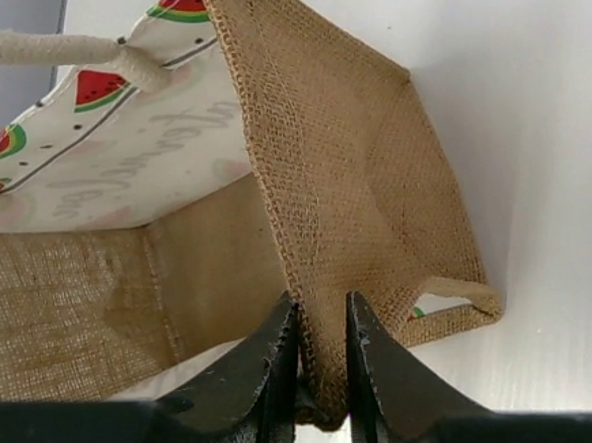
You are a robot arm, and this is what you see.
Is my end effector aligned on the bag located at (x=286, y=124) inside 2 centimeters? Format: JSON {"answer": false}
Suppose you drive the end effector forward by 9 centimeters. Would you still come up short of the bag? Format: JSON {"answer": false}
